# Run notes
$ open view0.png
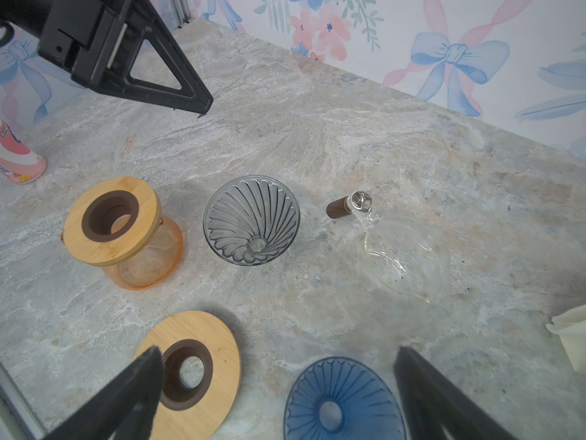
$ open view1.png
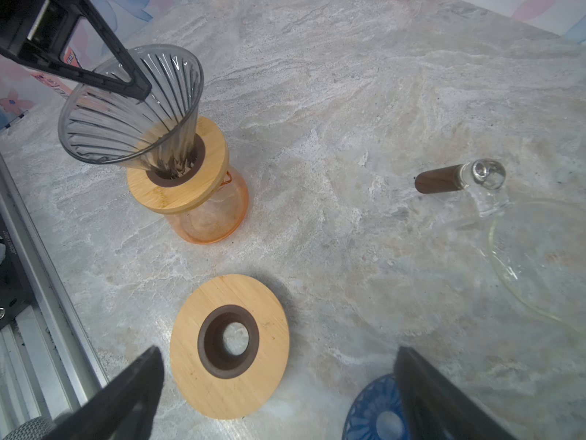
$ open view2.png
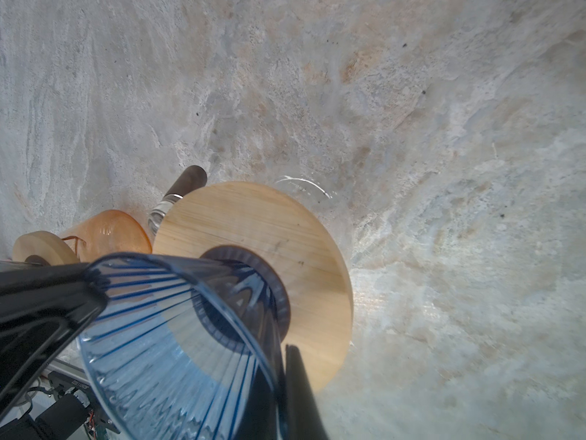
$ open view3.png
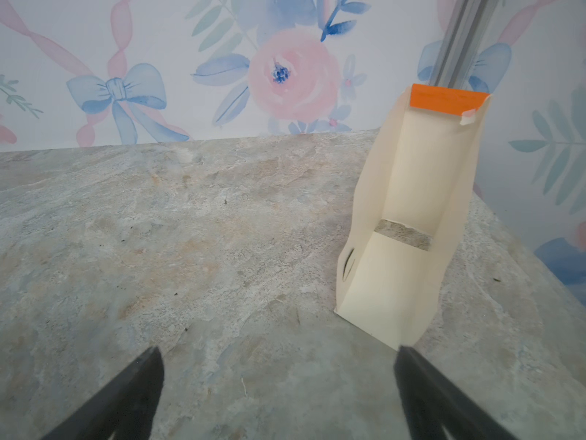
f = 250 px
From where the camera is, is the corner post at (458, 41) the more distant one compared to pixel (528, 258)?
Yep
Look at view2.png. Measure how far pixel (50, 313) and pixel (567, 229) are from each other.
I'd say 29.4 centimeters.
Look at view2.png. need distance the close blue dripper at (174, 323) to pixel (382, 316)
Just about 19.0 centimeters.
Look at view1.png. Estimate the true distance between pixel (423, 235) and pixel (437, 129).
Estimated: 14.2 centimeters.
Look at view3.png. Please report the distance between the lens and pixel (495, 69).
33.8 centimeters.
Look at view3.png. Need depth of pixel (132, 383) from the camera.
That's 7.9 centimeters.
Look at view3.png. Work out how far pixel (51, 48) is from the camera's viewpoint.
Maybe 32.4 centimeters.
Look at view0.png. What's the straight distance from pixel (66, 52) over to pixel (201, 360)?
27.8 centimeters
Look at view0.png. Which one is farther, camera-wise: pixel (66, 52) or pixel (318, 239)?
That would be pixel (318, 239).
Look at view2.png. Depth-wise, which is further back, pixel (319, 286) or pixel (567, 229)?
Pixel (567, 229) is the more distant one.
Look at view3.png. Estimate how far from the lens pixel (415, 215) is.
Close to 25.8 centimeters.
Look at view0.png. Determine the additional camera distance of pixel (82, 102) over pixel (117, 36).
Pixel (82, 102) sits 34.6 centimeters further back.
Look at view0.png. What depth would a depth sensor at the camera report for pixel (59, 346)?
Maybe 28.6 centimeters.
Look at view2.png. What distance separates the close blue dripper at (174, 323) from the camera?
11.9 centimeters or so.
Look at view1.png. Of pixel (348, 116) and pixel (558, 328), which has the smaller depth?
The nearer one is pixel (558, 328).
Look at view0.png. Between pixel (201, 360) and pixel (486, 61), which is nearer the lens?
The closer one is pixel (201, 360).
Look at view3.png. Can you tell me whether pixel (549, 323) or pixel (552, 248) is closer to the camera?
Pretty sure it's pixel (549, 323).
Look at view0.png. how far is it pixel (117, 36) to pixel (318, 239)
It's about 28.8 centimeters.
